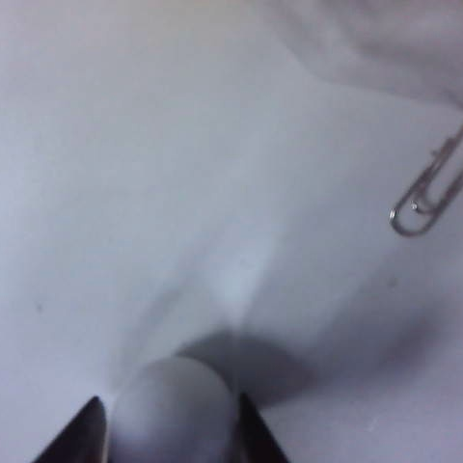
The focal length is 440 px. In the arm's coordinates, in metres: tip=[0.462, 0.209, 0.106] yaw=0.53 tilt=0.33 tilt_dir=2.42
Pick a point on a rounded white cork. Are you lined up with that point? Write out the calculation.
Rounded white cork: pixel (176, 410)
Spot straight below the gripper: (173, 400)
Offset right in the image ≈ 0.003 m
Offset up in the image ≈ 0.004 m
Image right, in the arm's axes = (cos(yaw), sin(yaw)) = (cos(0.53), sin(0.53)) = (0.863, 0.506)
Image up, in the arm's axes = (-sin(yaw), cos(yaw)) = (-0.506, 0.863)
Move = offset right · image right + offset up · image up = 0.003 · (0.863, 0.506) + 0.004 · (-0.506, 0.863) = (0.001, 0.005) m
Goal = tip + move = (0.462, 0.209) + (0.001, 0.005) = (0.463, 0.214) m
Distance to move = √(0.001² + 0.005²) = 0.005 m
Lined up (within 0.02 m)? 0.005 < 0.02, so yes
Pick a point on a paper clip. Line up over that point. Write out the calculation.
Paper clip: pixel (441, 184)
Spot straight below the gripper: (173, 400)
Offset right in the image ≈ 0.053 m
Offset up in the image ≈ 0.047 m
Image right, in the arm's axes = (cos(yaw), sin(yaw)) = (cos(0.53), sin(0.53)) = (0.863, 0.506)
Image up, in the arm's axes = (-sin(yaw), cos(yaw)) = (-0.506, 0.863)
Move = offset right · image right + offset up · image up = 0.053 · (0.863, 0.506) + 0.047 · (-0.506, 0.863) = (0.022, 0.067) m
Goal = tip + move = (0.462, 0.209) + (0.022, 0.067) = (0.484, 0.276) m
Distance to move = √(0.022² + 0.067²) = 0.071 m
Lined up to begin with (within 0.02 m)? 0.071 ≥ 0.02, so no
